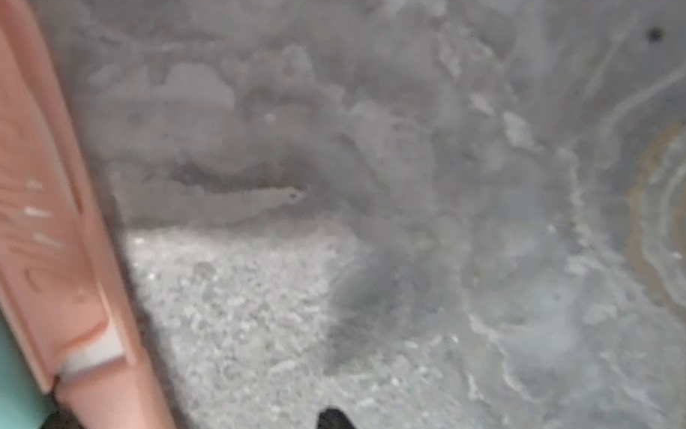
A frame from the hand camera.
**Tell which is farther away: the surface at 399,91 or the surface at 218,404.**
The surface at 218,404.

**Tell which is farther away: the surface at 382,415 or the surface at 278,34.**
The surface at 382,415.

**So how far away from us is the surface at 195,186 in this picture? I need it in m.**
0.077 meters.

**Measure how far the surface at 26,128 and the surface at 278,34 are from each other. I need it in m.**
0.037 meters.

**How far do you reckon the surface at 382,415 is from the surface at 159,136? I need it in m.**
0.082 meters.

**Distance of the surface at 159,136 from the lens? I need it in m.**
0.070 meters.

**How far back from the lens is the surface at 26,128? I need it in m.**
0.059 meters.

